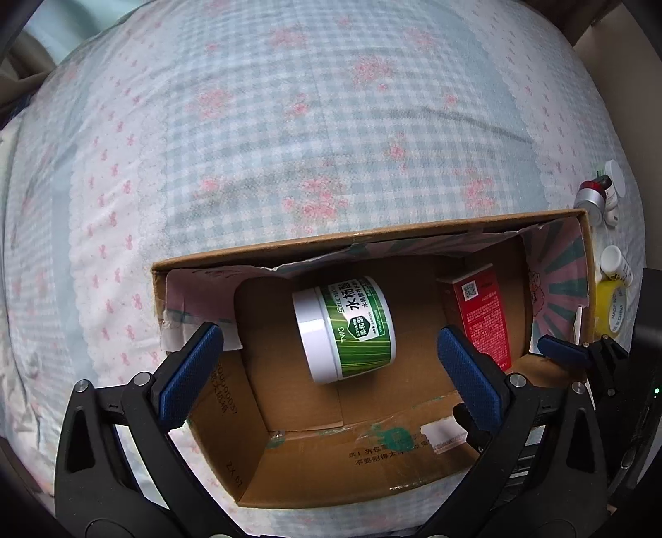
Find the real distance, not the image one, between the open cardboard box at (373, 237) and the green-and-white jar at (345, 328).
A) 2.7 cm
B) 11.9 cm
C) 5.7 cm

C

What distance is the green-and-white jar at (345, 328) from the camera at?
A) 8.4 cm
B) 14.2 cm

B

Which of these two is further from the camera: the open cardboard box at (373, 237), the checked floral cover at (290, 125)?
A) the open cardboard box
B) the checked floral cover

B

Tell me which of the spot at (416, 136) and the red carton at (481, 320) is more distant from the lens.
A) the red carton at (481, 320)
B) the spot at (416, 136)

B

